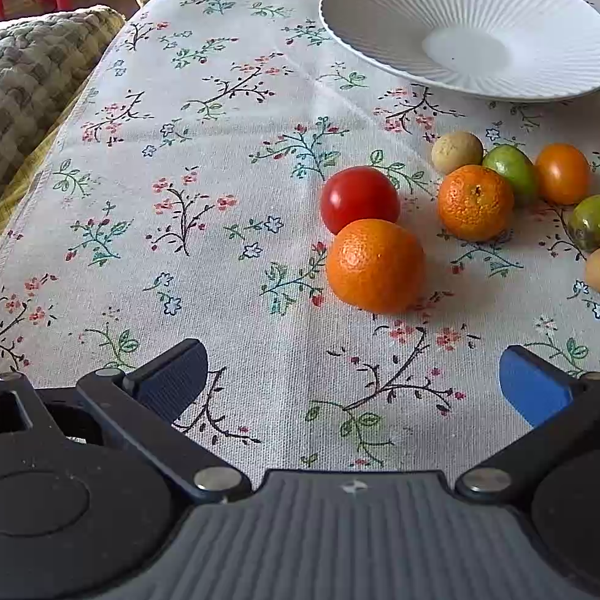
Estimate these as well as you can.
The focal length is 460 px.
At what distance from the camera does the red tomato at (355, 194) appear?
20.2 centimetres
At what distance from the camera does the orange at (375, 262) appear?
17.1 centimetres
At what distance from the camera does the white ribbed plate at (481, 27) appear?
32.2 centimetres
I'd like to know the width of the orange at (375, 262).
3.9 centimetres
